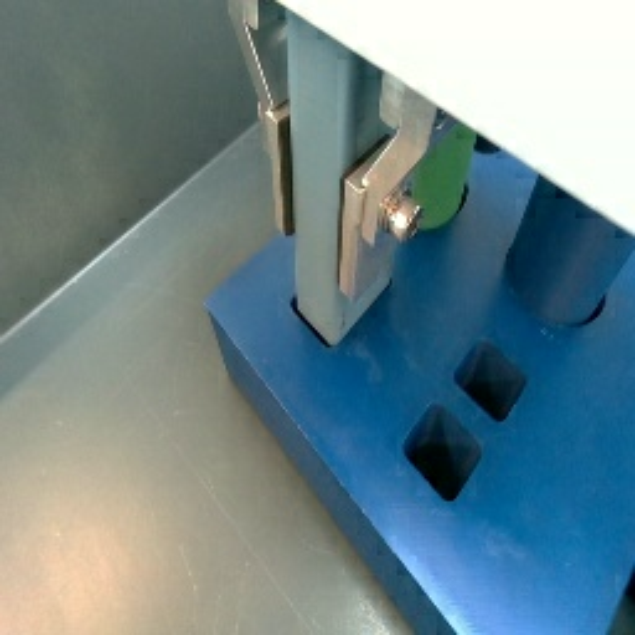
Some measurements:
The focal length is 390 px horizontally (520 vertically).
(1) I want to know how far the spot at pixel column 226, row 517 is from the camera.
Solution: 18.7 cm
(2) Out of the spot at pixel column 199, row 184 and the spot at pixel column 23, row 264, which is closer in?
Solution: the spot at pixel column 23, row 264
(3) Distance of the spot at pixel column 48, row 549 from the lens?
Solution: 18.5 cm
